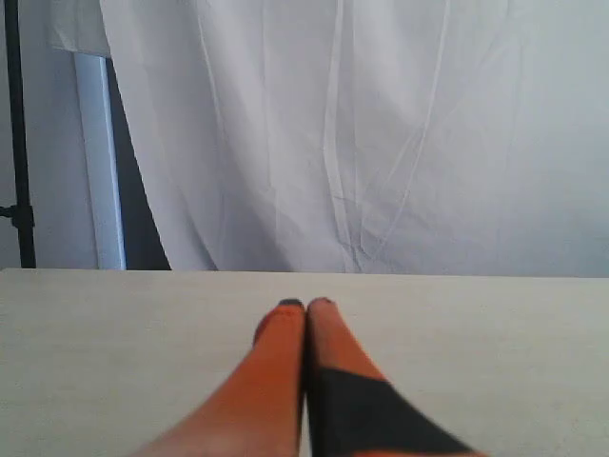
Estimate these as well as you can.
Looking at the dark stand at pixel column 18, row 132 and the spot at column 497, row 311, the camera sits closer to the spot at column 497, row 311.
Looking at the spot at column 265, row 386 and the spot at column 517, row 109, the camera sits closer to the spot at column 265, row 386.
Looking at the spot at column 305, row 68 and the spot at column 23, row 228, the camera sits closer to the spot at column 305, row 68.
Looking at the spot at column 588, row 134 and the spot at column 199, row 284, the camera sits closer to the spot at column 199, row 284.
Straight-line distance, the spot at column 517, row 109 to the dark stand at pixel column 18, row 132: 83.0 cm.
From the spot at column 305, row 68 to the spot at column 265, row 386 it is 68.5 cm.
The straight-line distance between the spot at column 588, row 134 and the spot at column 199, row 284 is 63.3 cm.
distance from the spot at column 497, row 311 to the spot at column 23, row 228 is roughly 79.8 cm
